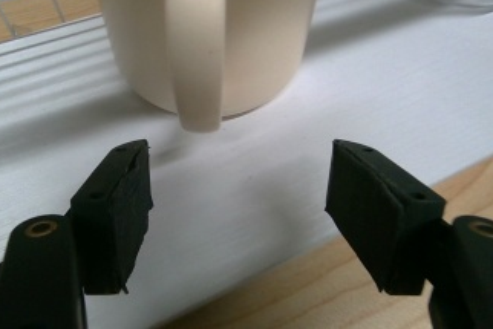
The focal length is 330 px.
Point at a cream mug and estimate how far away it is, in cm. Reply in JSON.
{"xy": [207, 19], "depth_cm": 6.5}
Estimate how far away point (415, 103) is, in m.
0.146
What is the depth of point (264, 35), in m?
0.108
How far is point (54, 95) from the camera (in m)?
0.150
